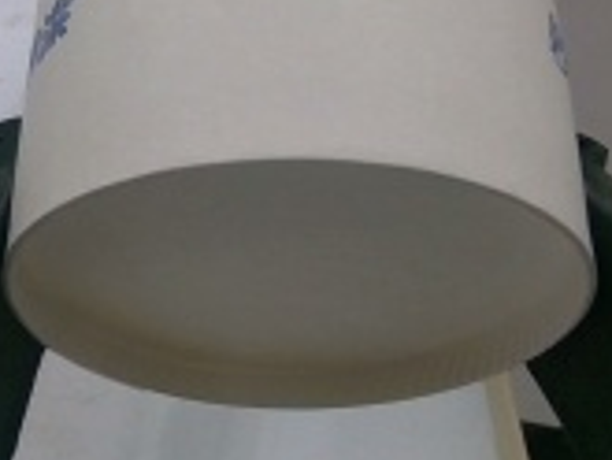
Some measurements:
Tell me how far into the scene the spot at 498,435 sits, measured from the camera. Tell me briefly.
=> Somewhere near 0.263 metres.
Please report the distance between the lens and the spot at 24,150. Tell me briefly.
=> It's 0.077 metres away.
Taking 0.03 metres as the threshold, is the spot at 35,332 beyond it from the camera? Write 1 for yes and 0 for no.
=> 1
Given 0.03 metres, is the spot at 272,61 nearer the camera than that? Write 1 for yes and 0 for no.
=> 0
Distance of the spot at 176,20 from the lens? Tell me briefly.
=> It's about 0.070 metres away.
